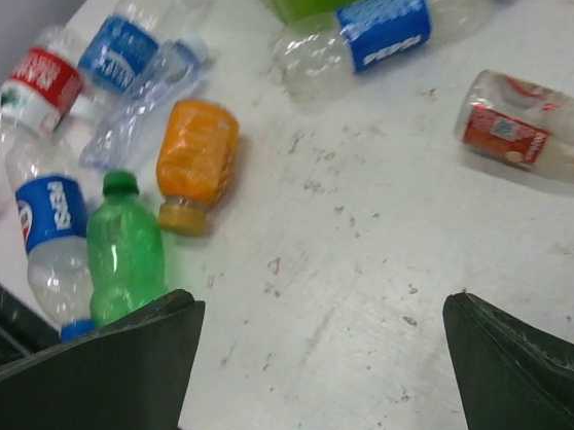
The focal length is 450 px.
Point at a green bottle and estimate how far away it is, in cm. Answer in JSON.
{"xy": [126, 242], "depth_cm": 36.7}
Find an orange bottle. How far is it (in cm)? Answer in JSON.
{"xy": [201, 139], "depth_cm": 38.5}
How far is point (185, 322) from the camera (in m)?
0.133
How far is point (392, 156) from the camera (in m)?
0.389
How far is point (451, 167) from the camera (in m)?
0.371
